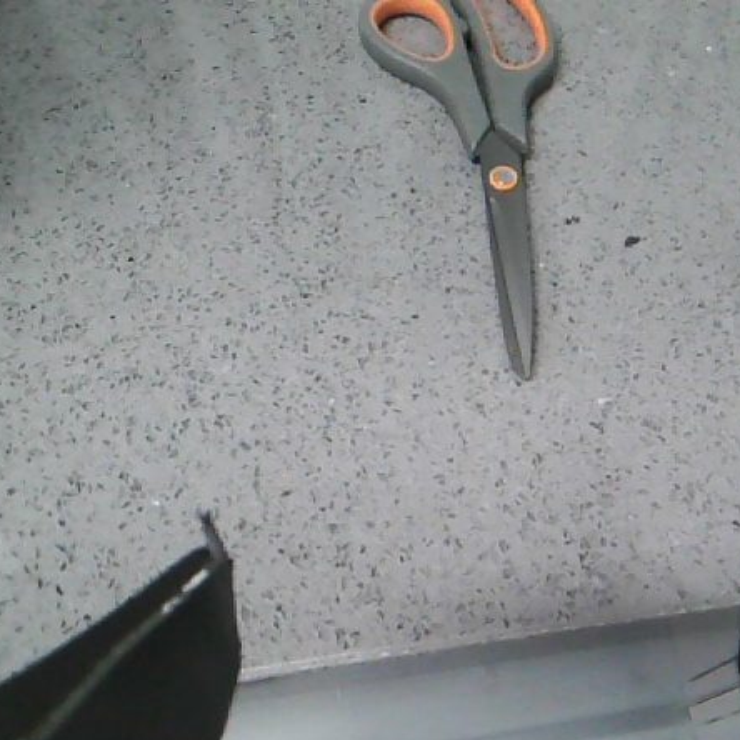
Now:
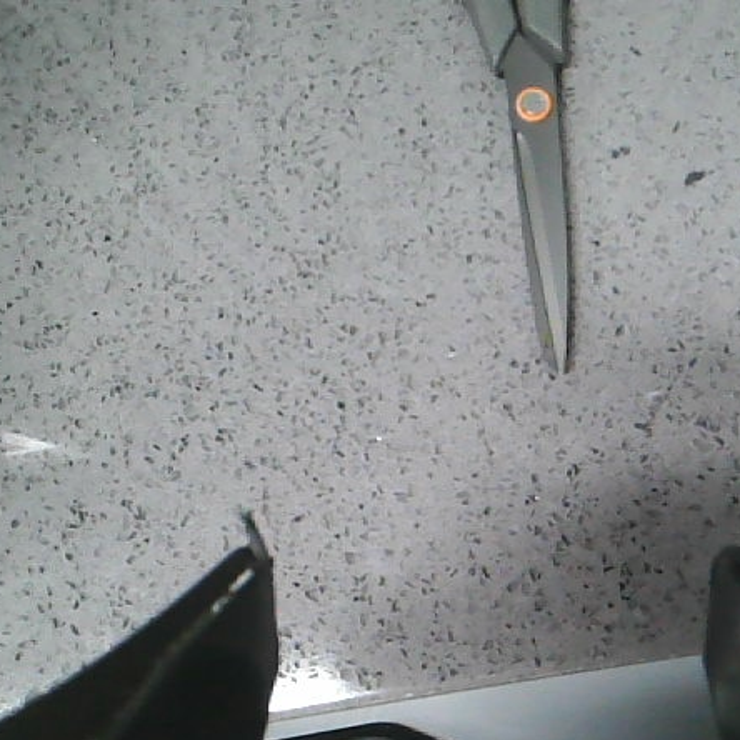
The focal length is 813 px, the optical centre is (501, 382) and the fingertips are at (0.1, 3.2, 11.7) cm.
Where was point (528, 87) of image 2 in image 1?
[499, 165]
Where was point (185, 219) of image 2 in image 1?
[203, 248]
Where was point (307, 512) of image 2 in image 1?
[295, 488]
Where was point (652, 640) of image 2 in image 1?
[610, 605]
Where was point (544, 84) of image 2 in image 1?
[512, 164]
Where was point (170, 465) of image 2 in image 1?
[169, 444]
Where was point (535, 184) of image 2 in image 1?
[505, 235]
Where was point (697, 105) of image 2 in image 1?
[632, 192]
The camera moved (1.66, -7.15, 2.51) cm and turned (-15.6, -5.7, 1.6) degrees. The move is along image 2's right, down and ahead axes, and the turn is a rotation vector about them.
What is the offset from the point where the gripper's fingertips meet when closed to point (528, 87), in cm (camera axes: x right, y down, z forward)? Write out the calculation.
Match in image 1: (499, 165)
Lens distortion: small
With the camera's turn undone = (499, 165) rotated by (15.6, 5.7, -1.6) degrees = (575, -101)
Disparity in y = -101 − 87 = -188 px
Pixels from centre = -101 − 382 = -483 px
Depth = (focal length × move down − pixels from centre × move ahead) / disparity = (813 × (-7.15) − (-483) × 2.51) / (-188) = (-5812.95 − (-1212.33)) / (-188) = -4600.62 / (-188) = 24.5 cm
Right of the camera = (x − centre x) × depth / focal length = (528 − 501) × 24.5 / 813 = 0.8 cm
Down from the camera = (y − centre y) × depth / focal length = (87 − 382) × 24.5 / 813 = -8.9 cm
Offset = (right, down, depth) − fingertips = (0.8, -8.9, 24.5) − (0.1, 3.2, 11.7) = (0.7, -12.1, 12.8) cm
Between the fingers? no
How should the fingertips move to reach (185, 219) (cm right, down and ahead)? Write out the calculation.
Match in image 1: (203, 248)
Lens distortion: small
With the camera's turn undone = (203, 248) rotated by (15.6, 5.7, -1.6) degrees = (264, 20)
Disparity in y = 20 − 219 = -199 px
Pixels from centre = 20 − 382 = -362 px
Depth = (focal length × move down − pixels from centre × move ahead) / disparity = (813 × (-7.15) − (-362) × 2.51) / (-199) = (-5812.95 − (-908.62)) / (-199) = -4904.33 / (-199) = 24.6 cm
Right of the camera ≈ -9.4 cm
Down from the camera ≈ -4.9 cm
Offset = (right, down, depth) − fingertips = (-9.4, -4.9, 24.6) − (0.1, 3.2, 11.7) = (-9.5, -8.1, 12.9) cm
Between the fingers? no
